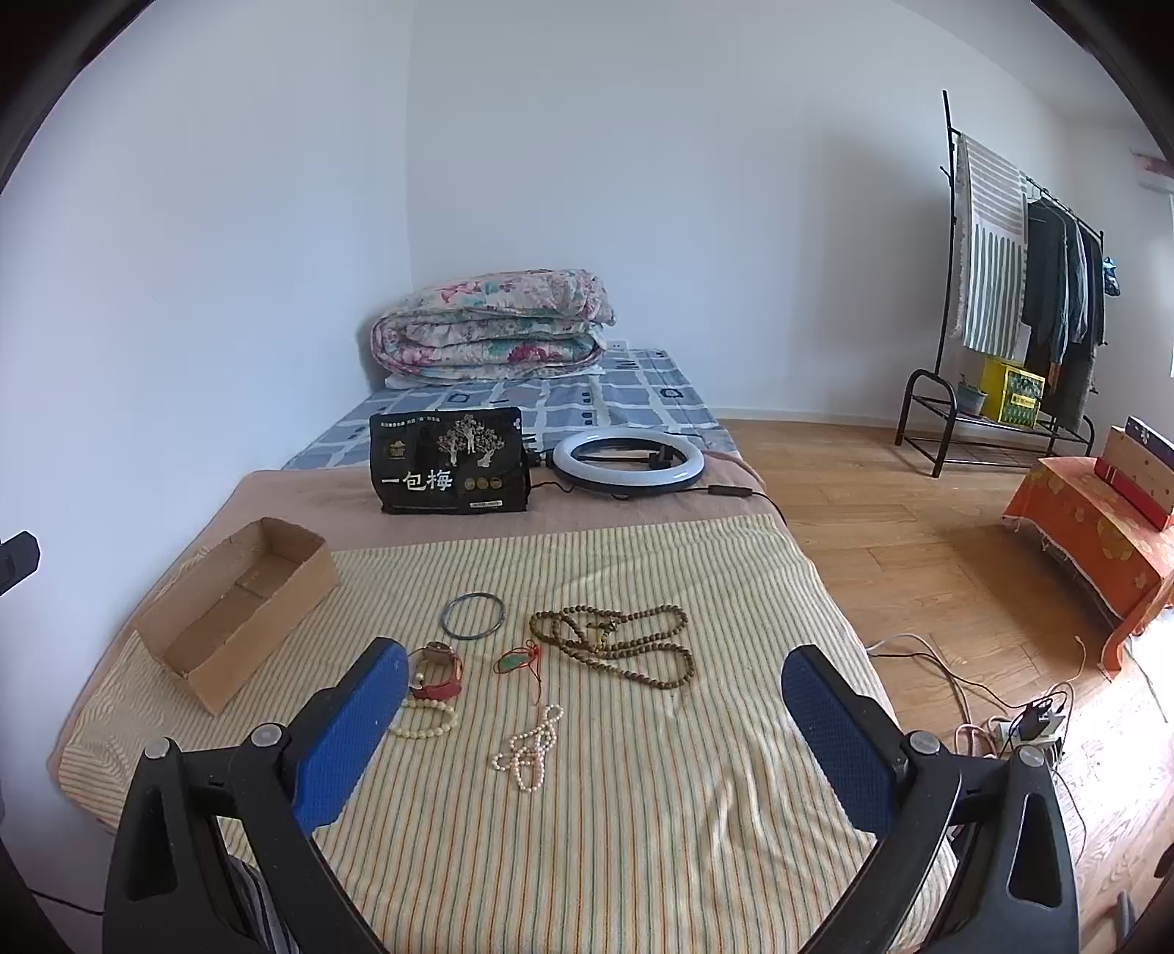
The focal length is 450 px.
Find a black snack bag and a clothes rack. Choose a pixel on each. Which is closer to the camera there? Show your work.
Black snack bag: at (434, 461), depth: about 61.9 cm
Clothes rack: at (939, 405), depth: about 145.6 cm
Comparison: 61.9 < 145.6
Closer: black snack bag
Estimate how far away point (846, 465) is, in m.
1.527
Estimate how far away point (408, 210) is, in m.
1.398
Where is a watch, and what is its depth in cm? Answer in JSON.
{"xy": [438, 654], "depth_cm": 39.5}
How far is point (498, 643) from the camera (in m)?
0.429
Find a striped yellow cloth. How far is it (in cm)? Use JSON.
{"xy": [687, 820], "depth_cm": 27.0}
